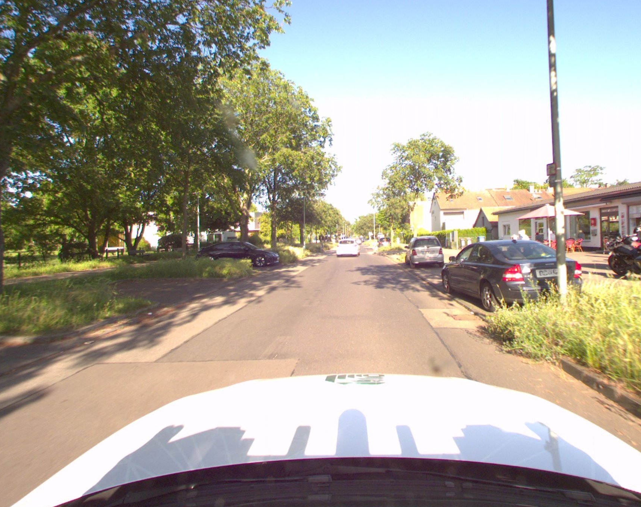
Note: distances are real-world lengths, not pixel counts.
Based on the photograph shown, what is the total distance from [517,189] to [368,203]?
36023 mm

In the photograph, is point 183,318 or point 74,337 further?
point 183,318

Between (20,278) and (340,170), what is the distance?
1008 inches

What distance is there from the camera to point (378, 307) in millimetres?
8077

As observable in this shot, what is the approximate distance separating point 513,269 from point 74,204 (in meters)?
25.4

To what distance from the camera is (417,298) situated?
9163 millimetres

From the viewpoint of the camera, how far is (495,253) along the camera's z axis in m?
7.12

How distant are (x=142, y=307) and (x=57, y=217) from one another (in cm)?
1692

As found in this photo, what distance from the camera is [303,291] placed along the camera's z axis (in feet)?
36.0

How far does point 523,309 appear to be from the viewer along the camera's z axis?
485 cm

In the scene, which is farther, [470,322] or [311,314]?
[311,314]

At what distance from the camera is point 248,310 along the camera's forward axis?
8.44 meters

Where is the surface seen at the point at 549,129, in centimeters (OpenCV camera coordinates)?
(384, -203, 567)

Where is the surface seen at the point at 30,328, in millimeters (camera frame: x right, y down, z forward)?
(-5068, 1282, 6925)

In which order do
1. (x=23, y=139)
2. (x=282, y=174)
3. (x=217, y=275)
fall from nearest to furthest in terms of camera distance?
(x=23, y=139) → (x=217, y=275) → (x=282, y=174)

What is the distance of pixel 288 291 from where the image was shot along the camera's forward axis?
1110 cm

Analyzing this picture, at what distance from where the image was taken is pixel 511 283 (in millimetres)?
6622

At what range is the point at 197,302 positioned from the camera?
1000 cm

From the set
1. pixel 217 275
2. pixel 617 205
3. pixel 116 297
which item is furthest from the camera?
pixel 617 205

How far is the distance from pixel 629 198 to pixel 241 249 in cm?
2104

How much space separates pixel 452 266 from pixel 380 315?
326 centimetres

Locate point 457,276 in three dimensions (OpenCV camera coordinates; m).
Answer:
(3.55, 0.58, 9.11)

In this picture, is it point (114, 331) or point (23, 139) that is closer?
point (114, 331)
